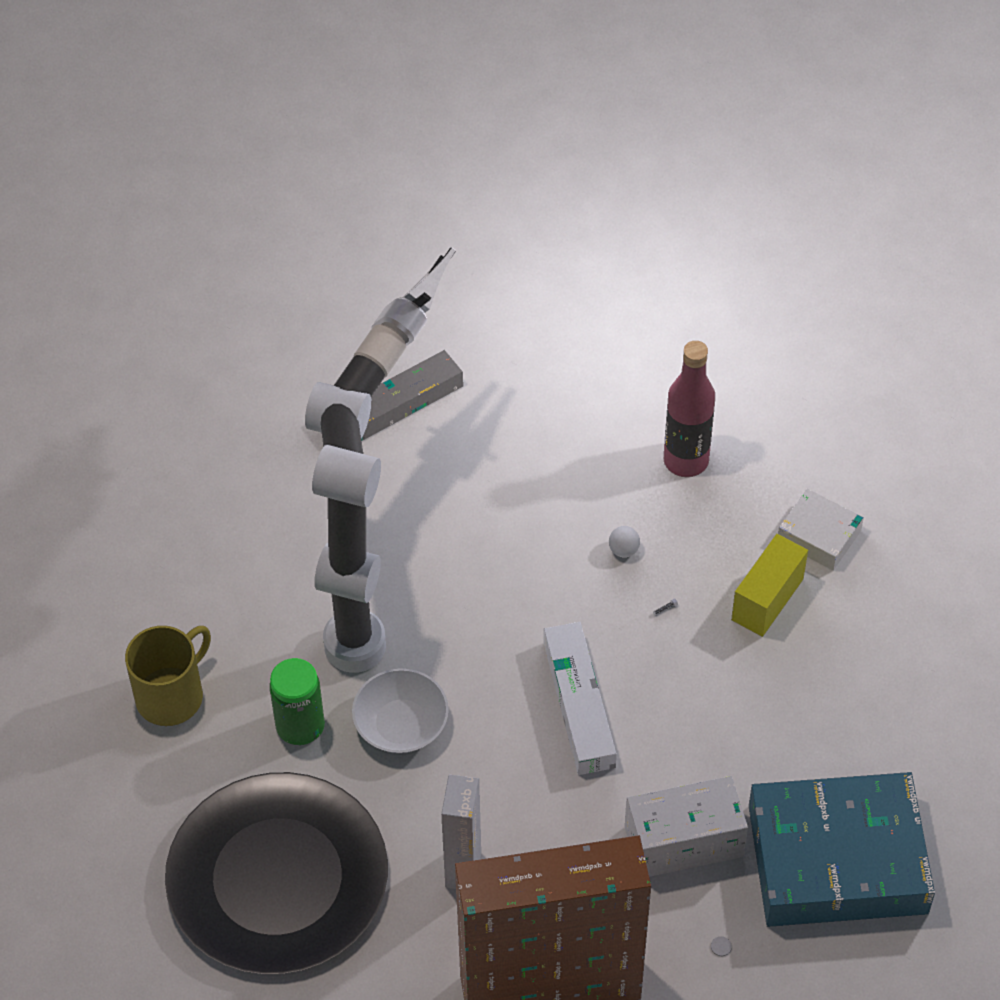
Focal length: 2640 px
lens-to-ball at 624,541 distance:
3.3 m.
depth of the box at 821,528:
3.3 m.
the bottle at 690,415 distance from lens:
3.3 m.
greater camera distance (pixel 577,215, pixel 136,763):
Pixel 577,215.
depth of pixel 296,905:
3.1 m.
